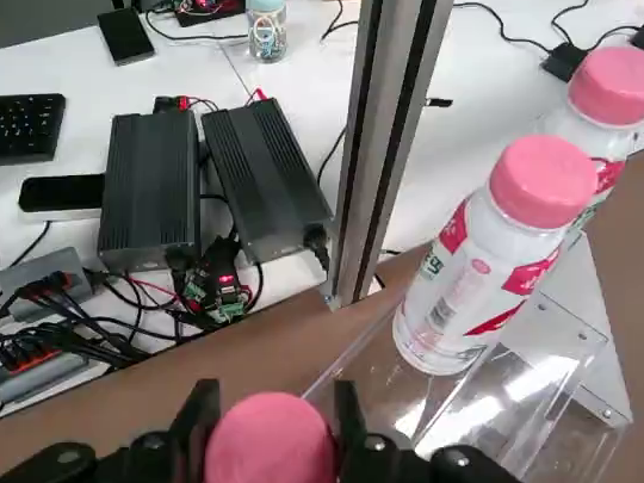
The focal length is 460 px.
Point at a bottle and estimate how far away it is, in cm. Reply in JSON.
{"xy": [619, 82], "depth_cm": 21.6}
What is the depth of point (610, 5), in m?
0.940
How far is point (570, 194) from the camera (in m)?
0.182
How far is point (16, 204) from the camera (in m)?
0.670
